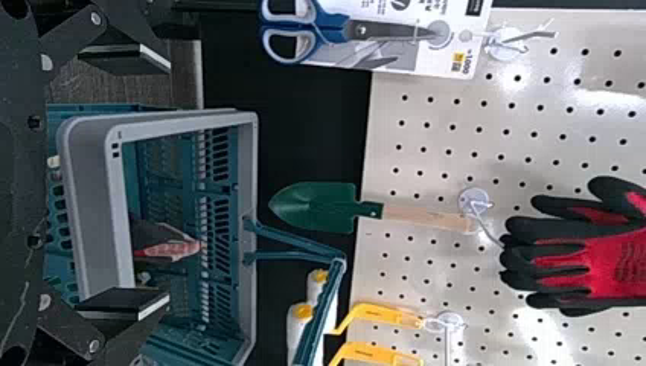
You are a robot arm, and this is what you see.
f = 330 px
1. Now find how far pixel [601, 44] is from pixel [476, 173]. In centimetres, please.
Around 17.3 cm, point to point.
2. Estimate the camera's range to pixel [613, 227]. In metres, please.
Close to 0.283 m.
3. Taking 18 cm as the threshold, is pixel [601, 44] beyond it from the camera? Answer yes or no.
yes
